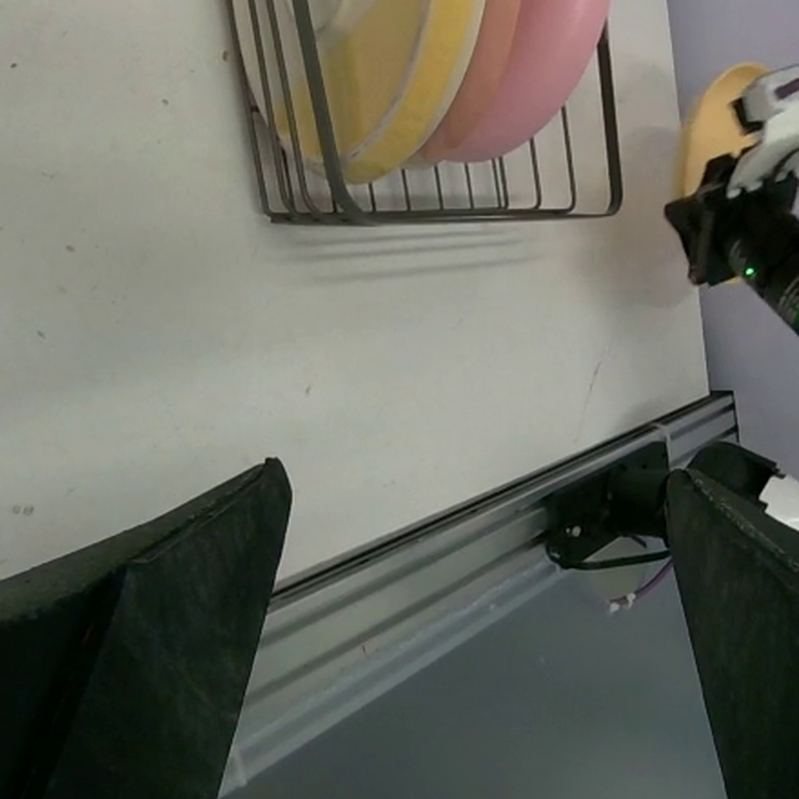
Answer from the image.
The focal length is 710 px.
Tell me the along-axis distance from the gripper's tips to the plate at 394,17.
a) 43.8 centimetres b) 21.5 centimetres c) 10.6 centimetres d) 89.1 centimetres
b) 21.5 centimetres
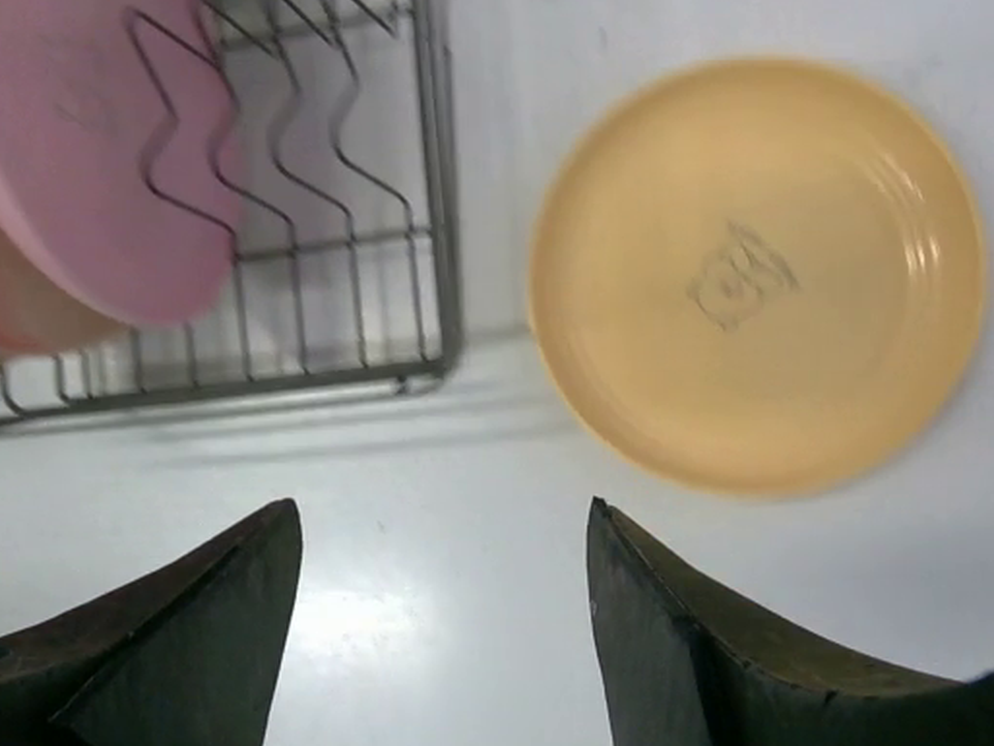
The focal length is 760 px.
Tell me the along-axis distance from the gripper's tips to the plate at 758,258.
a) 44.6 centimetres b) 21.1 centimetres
b) 21.1 centimetres
